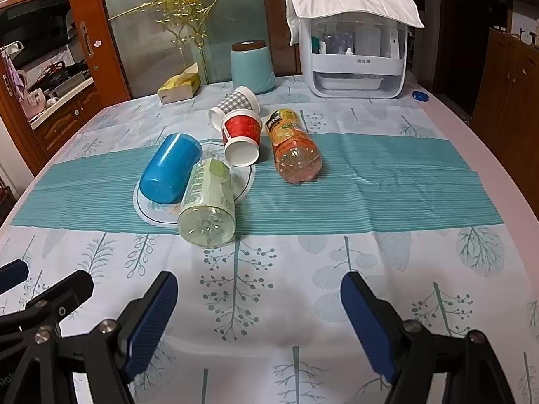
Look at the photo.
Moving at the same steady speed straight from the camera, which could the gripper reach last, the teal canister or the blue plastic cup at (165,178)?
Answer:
The teal canister
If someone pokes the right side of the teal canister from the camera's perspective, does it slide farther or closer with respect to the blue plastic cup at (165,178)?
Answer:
Closer
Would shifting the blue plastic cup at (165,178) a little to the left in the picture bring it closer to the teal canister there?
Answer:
No
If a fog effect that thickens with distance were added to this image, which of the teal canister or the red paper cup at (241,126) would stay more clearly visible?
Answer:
The red paper cup
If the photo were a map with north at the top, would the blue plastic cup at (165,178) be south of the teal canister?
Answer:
Yes
